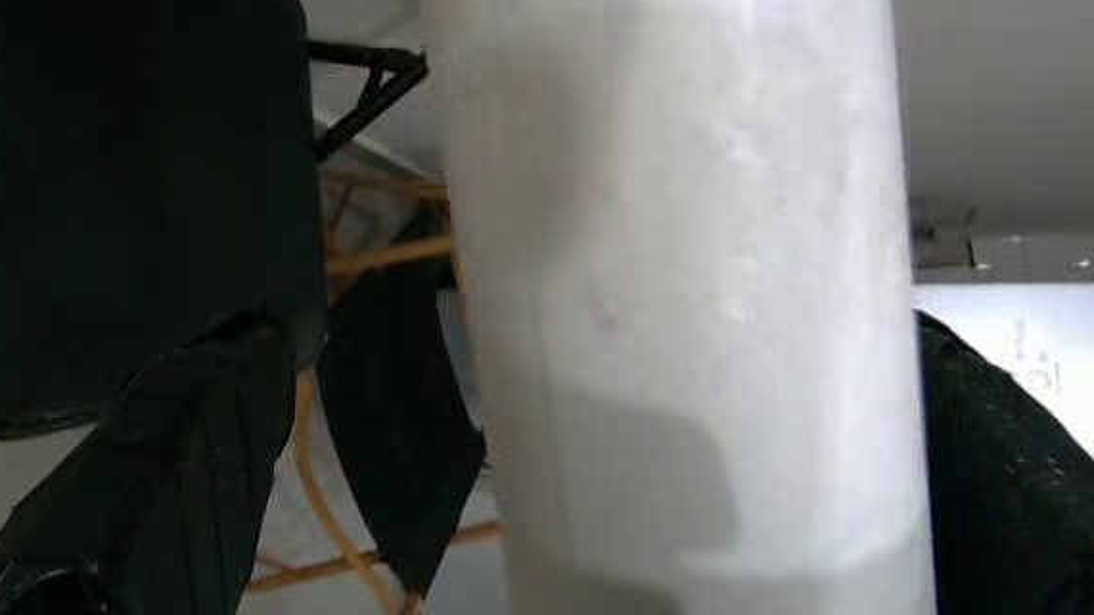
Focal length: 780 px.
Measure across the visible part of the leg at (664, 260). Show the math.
Real size ≈ 4.0 cm
Edges: (467, 277), (910, 241)
Size in the image = √((910 - 467)² + (277 - 241)²) = 444 px
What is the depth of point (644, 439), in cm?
6.3
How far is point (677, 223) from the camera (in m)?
0.060
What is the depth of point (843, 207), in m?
0.062
